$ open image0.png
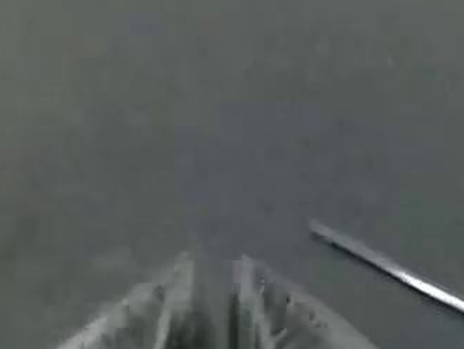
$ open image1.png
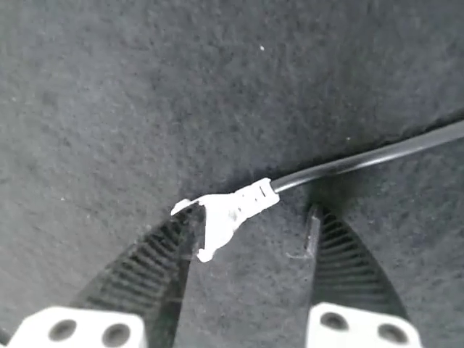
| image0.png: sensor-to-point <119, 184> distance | 9 inches |
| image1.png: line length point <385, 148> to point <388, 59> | 1 inch |
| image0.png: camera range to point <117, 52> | 11 inches |
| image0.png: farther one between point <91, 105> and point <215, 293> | Point <91, 105> |
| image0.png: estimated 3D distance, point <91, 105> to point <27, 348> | 4 inches |
